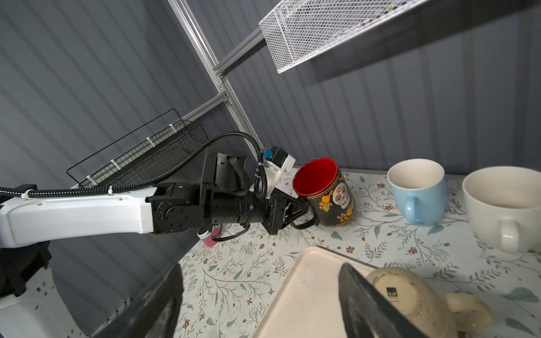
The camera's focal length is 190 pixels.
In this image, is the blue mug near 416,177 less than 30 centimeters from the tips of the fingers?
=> no
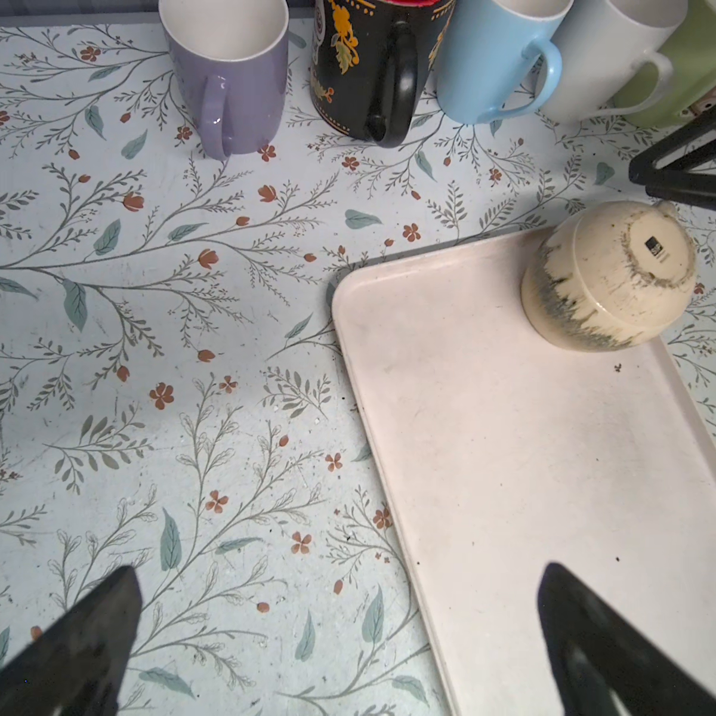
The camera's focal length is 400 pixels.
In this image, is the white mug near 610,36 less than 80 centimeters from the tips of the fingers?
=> yes
